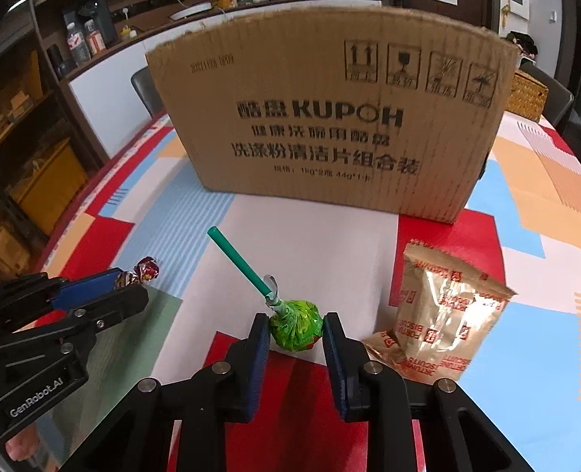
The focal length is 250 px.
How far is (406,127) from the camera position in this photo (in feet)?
0.41

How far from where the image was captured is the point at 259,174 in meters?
0.20

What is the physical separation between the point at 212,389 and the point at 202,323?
106 mm

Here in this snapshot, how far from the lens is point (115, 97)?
70.4 centimetres

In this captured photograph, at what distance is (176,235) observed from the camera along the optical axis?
0.702 ft

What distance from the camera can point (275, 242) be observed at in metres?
0.19

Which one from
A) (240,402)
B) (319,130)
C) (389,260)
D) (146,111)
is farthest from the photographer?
(146,111)

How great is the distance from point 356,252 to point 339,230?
0.076 feet

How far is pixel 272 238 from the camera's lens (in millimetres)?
195

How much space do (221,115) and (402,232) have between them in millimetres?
159

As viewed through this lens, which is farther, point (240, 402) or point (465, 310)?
point (465, 310)

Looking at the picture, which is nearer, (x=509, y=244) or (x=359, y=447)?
(x=359, y=447)

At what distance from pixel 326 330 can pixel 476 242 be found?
0.15m

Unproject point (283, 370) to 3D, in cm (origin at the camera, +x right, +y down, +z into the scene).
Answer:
(-0.4, 8.0, 13.4)

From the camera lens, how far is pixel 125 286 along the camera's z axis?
0.13 metres

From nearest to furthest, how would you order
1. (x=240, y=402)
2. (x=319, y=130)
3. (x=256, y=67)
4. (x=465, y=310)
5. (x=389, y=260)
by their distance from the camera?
1. (x=240, y=402)
2. (x=465, y=310)
3. (x=256, y=67)
4. (x=319, y=130)
5. (x=389, y=260)

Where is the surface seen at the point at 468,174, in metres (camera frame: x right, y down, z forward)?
(0.116, -0.043, 0.131)

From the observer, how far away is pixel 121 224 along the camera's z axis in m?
0.24

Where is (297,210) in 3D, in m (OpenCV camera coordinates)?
(0.005, -0.021, 0.208)

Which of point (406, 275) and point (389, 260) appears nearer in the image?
point (406, 275)

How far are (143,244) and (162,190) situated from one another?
77 mm

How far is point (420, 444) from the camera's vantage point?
9.0 centimetres

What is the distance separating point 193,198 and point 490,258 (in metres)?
0.28
